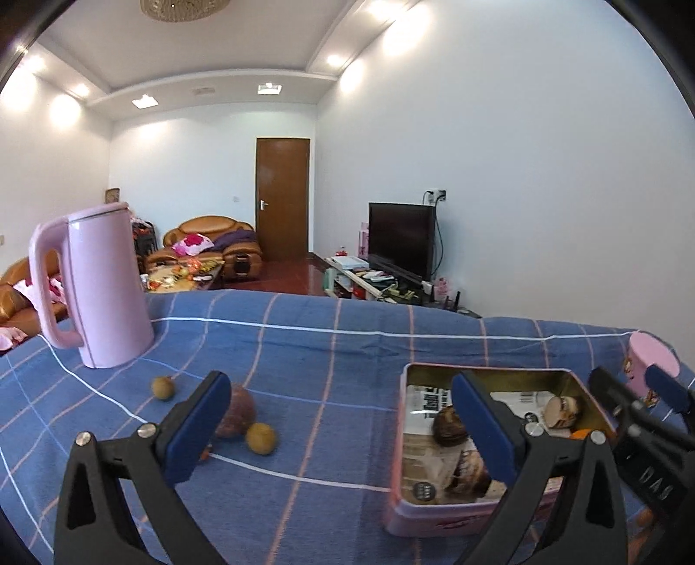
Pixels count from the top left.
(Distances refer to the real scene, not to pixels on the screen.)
point [360, 113] to point [523, 407] straight line = 296.8 centimetres
point [445, 264] camera range = 154.1 centimetres
lens-to-point [364, 324] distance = 31.1 centimetres
